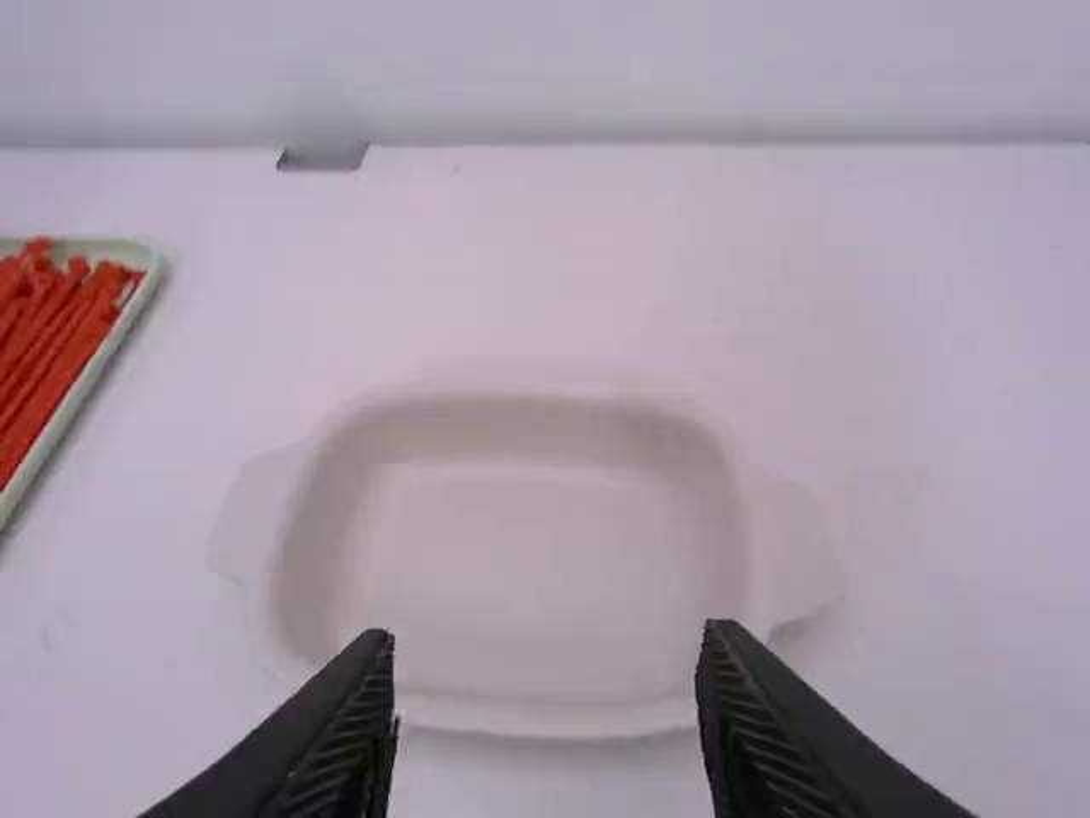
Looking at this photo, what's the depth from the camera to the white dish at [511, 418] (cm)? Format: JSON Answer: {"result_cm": 31}
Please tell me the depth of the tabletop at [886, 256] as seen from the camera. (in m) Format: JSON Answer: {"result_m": 0.40}
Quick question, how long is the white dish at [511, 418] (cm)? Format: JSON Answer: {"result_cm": 25}
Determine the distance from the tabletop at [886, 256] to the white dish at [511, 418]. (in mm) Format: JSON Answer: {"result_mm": 258}
